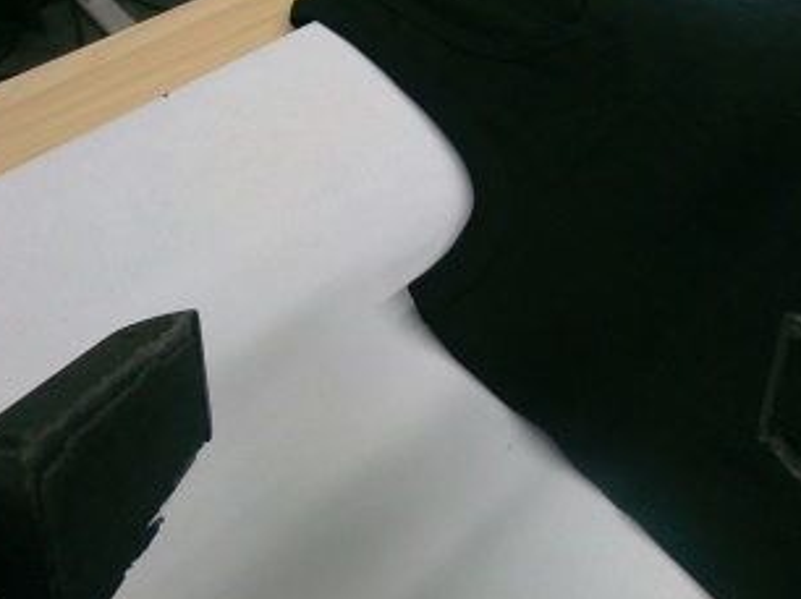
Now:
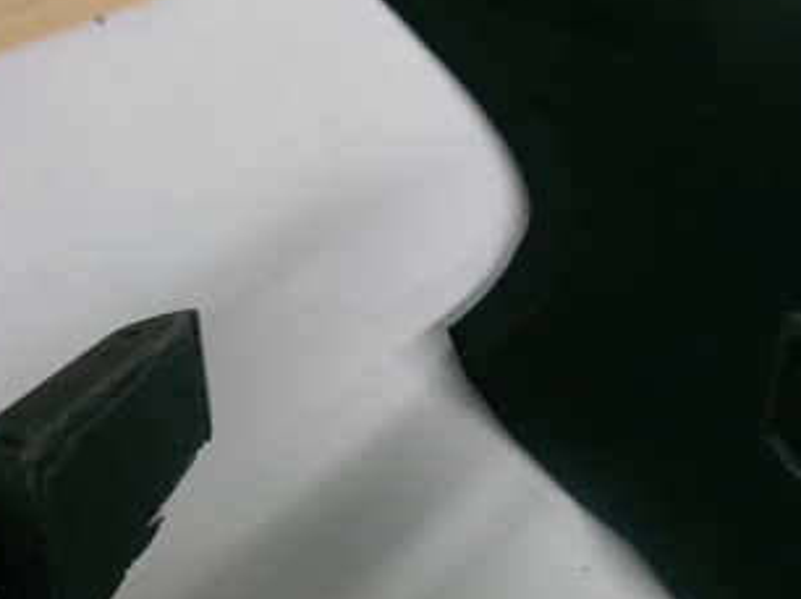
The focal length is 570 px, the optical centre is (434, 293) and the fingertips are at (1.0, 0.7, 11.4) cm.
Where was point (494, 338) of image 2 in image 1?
[443, 292]
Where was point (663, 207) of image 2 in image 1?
[581, 193]
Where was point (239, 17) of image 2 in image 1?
[263, 83]
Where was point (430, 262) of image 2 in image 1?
[401, 246]
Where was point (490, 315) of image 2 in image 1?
[440, 277]
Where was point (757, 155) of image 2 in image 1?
[664, 148]
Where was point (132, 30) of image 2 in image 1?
[188, 99]
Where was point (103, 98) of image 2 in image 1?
[169, 149]
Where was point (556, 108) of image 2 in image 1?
[498, 126]
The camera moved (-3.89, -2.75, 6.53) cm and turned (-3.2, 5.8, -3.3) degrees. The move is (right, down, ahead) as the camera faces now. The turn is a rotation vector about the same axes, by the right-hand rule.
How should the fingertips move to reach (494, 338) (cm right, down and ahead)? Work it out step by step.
Same point in image 1: (443, 292)
Lens distortion: small
With the camera's turn undone = (443, 292) rotated by (3.2, -5.8, 3.3) degrees = (386, 259)
Disparity in x = 386 - 494 = -108 px
Pixels from centre = 386 - 434 = -48 px
Depth = (focal length × move right - pixels from centre × move ahead) / disparity = (570 × (-3.89) - (-48) × 6.53) / (-108) = (-2217.3 - (-313.44)) / (-108) = -1903.86 / (-108) = 17.6 cm
Right of the camera = (x - centre x) × depth / focal length = (494 - 434) × 17.6 / 570 = 1.9 cm
Down from the camera = (y - centre y) × depth / focal length = (338 - 293) × 17.6 / 570 = 1.4 cm
From the fingertips = (right, down, depth) - fingertips = (1.9, 1.4, 17.6) - (1.0, 0.7, 11.4) = (0.9, 0.7, 6.2) cm
Between the fingers? no
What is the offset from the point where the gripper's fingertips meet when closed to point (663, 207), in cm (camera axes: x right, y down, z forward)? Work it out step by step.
Same point in image 1: (581, 193)
Lens distortion: small
With the camera's turn undone = (581, 193) rotated by (3.2, -5.8, 3.3) degrees = (528, 169)
Disparity in x = 528 - 663 = -135 px
Pixels from centre = 528 - 434 = 94 px
Depth = (focal length × move right - pixels from centre × move ahead) / disparity = (570 × (-3.89) - 94 × 6.53) / (-135) = (-2217.3 - 613.82) / (-135) = -2831.12 / (-135) = 21.0 cm
Right of the camera = (x - centre x) × depth / focal length = (663 - 434) × 21.0 / 570 = 8.4 cm
Down from the camera = (y - centre y) × depth / focal length = (207 - 293) × 21.0 / 570 = -3.2 cm
From the fingertips = (right, down, depth) - fingertips = (8.4, -3.2, 21.0) - (1.0, 0.7, 11.4) = (7.4, -3.9, 9.6) cm
Between the fingers? no
